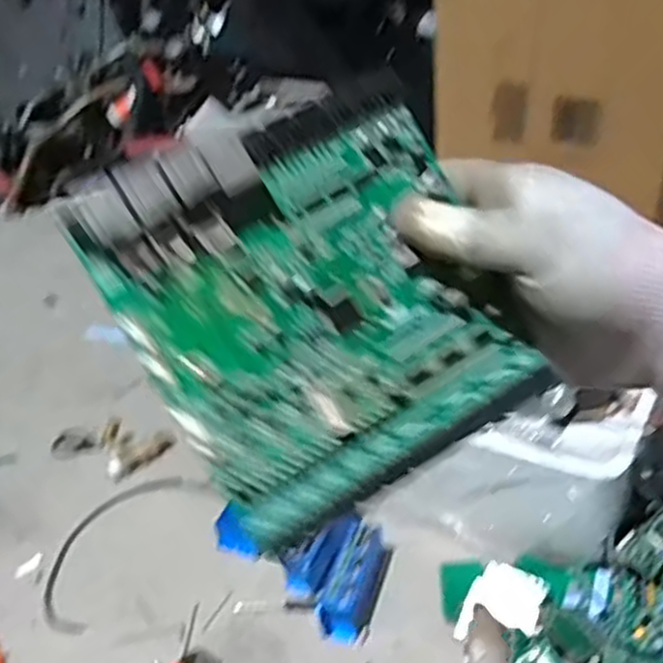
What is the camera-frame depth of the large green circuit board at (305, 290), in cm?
31.9
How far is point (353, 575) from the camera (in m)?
1.094
